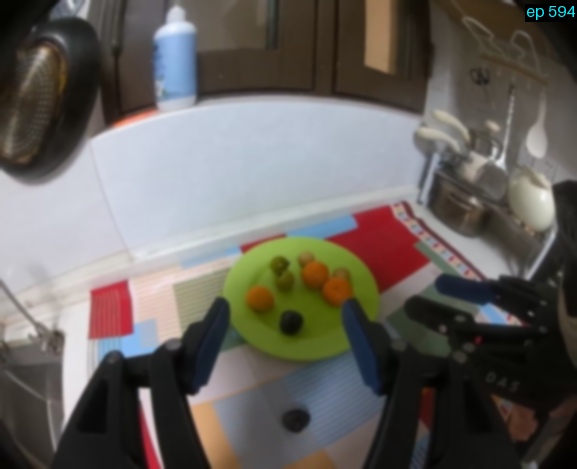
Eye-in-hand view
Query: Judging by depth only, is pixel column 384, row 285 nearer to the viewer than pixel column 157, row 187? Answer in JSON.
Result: {"value": false}
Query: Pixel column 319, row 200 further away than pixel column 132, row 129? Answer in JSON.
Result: {"value": true}
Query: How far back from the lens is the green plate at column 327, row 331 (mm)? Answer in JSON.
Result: {"value_mm": 266}
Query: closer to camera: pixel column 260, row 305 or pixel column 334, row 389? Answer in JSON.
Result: {"value": "pixel column 334, row 389"}
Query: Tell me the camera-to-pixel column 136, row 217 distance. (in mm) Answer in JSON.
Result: {"value_mm": 271}
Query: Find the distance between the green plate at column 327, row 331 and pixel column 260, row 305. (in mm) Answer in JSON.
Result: {"value_mm": 93}
